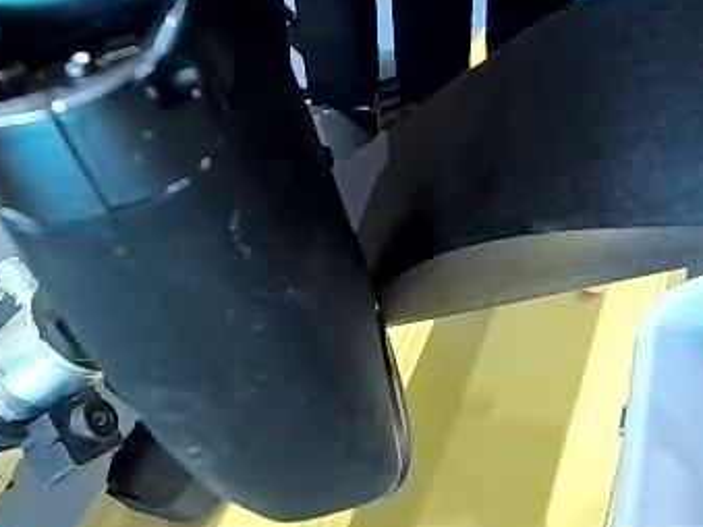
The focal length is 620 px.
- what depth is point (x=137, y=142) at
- ~6.1 cm
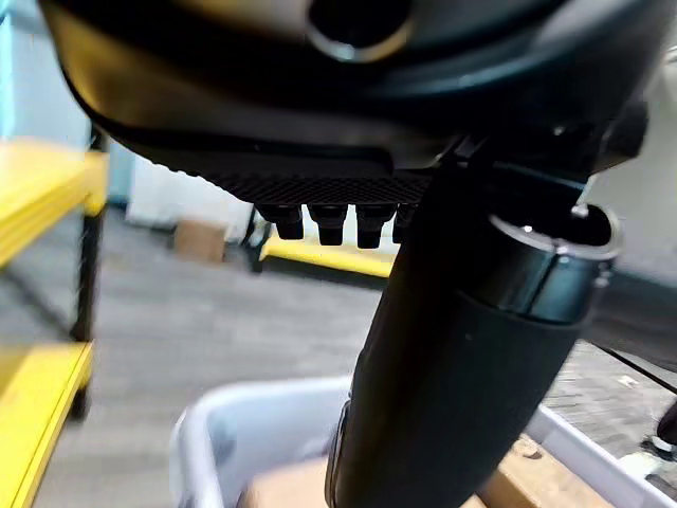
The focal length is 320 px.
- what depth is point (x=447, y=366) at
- ~6.6 cm
